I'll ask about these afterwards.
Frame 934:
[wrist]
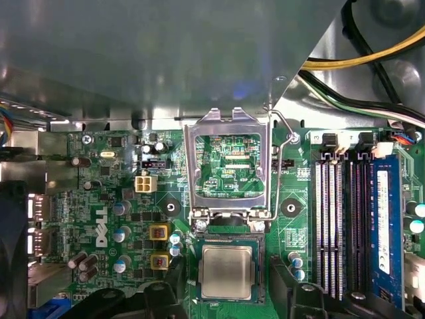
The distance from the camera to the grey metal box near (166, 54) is 78 mm.
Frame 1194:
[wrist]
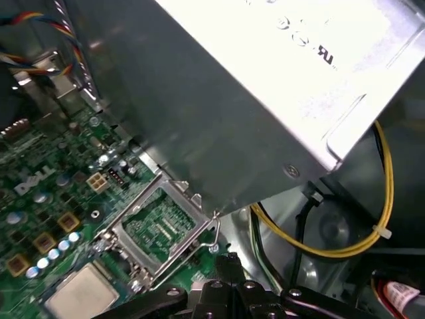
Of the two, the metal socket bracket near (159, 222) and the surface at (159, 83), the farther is the metal socket bracket near (159, 222).
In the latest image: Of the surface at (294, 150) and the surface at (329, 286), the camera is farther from the surface at (329, 286).
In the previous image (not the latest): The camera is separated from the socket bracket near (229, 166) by 166 mm.
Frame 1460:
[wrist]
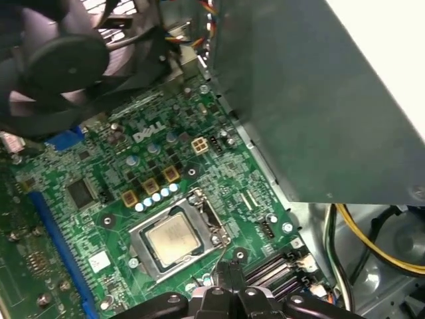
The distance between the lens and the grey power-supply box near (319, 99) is 111 mm.
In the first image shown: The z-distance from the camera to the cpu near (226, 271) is 159 mm.
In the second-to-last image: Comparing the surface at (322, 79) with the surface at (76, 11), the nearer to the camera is the surface at (322, 79).
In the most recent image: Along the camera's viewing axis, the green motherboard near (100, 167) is 209 mm out.
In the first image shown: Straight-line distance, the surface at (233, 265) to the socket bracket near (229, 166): 61 mm.
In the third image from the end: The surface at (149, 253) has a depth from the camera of 169 mm.
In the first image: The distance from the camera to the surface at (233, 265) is 159 mm.
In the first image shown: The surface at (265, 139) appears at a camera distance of 142 mm.
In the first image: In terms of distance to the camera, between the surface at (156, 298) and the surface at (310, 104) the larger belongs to the surface at (310, 104).
